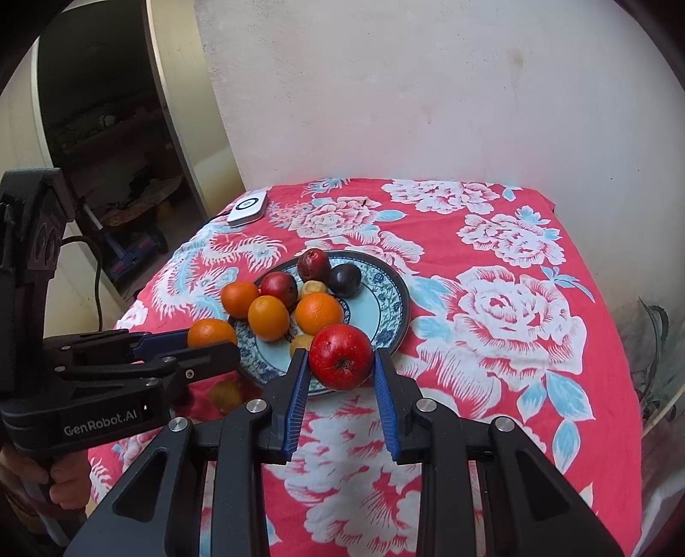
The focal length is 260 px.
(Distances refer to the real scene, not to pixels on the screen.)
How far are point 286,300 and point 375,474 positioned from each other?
0.143 meters

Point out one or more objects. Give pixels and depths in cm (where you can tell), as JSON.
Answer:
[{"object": "dark doorway", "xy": [99, 129]}, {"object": "red apple", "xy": [341, 356], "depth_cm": 10.6}]

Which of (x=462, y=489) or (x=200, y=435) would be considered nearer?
(x=462, y=489)

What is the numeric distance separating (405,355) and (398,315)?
1.20 inches

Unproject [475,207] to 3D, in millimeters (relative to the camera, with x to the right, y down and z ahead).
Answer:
(176, -108, 307)

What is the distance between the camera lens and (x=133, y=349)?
12.3 cm

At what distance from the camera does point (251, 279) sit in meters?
0.272

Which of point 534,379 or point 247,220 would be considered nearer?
point 534,379

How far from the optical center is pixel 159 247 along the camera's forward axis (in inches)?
60.49

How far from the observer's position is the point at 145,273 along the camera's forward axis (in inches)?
56.85

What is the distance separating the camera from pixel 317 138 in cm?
39.0

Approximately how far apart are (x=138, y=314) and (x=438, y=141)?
492 mm

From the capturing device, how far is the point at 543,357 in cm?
14.3

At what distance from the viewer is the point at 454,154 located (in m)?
0.342

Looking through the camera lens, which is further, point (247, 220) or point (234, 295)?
point (247, 220)

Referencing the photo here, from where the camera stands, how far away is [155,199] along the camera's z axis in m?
2.123

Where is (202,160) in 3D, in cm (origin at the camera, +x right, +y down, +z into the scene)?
(-82.8, -75.4, 125.7)

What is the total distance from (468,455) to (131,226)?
2.982 m
